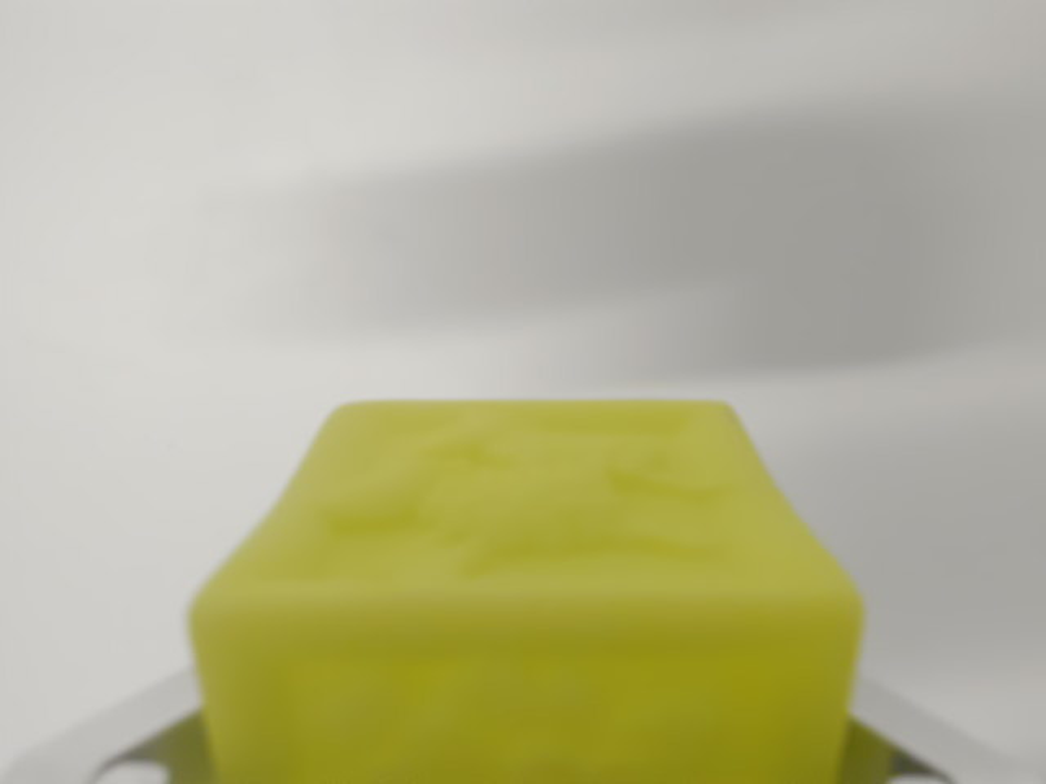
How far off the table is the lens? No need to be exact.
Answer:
25 centimeters
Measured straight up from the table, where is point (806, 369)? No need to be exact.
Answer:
0 centimeters
